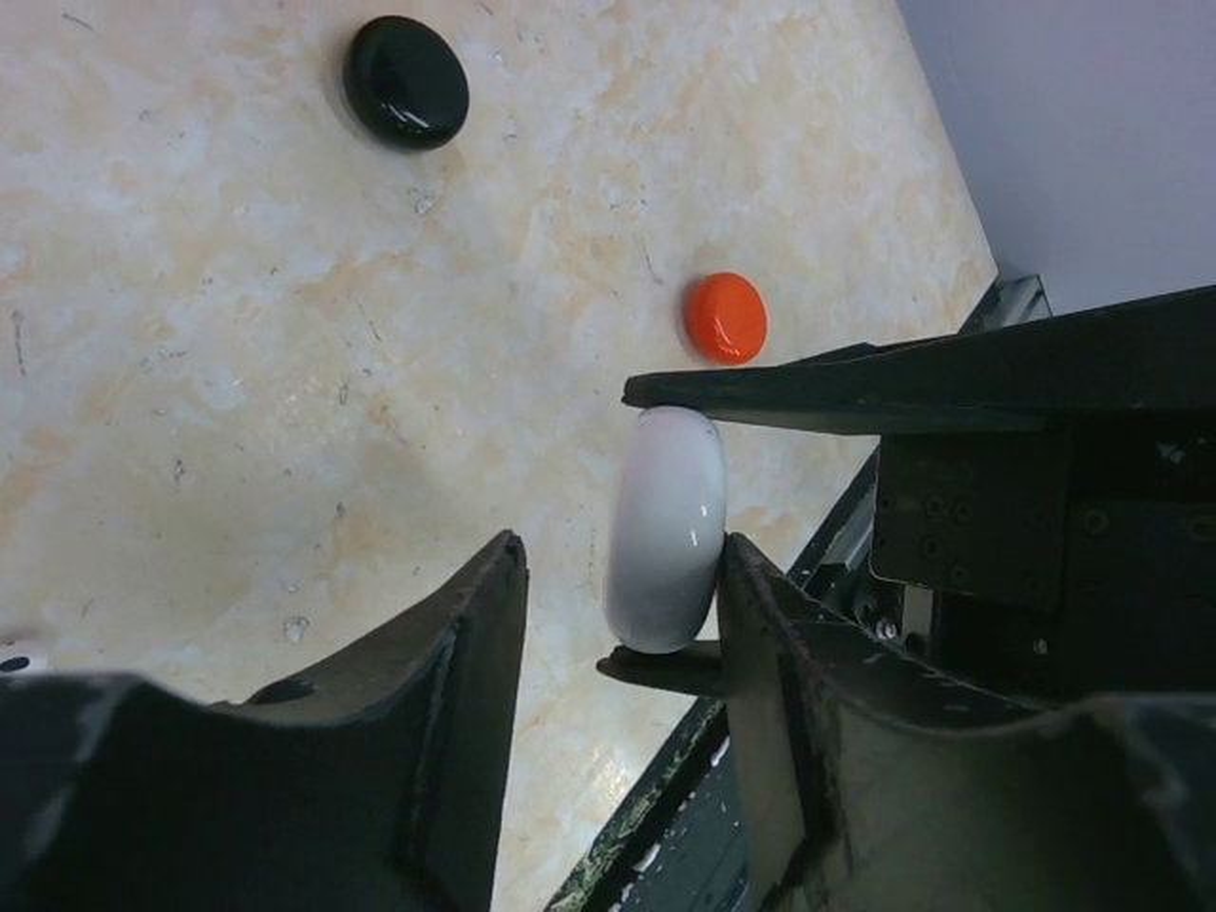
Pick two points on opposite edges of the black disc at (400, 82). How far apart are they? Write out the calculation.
Actual span: about 4.8 cm
Opposite edges: (342, 82), (466, 82)
Apparent span = 466 - 342 = 124 px
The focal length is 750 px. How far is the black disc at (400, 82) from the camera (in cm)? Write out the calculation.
Distance = focal length * actual span / apparent span = 750 * 4.8 / 124 = 29.0 cm
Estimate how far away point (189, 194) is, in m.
0.25
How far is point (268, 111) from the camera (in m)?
0.26
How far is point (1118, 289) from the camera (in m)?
0.63
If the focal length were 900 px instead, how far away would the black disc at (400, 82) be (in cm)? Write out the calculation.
Distance = focal length * actual span / apparent span = 900 * 4.8 / 124 = 34.8 cm
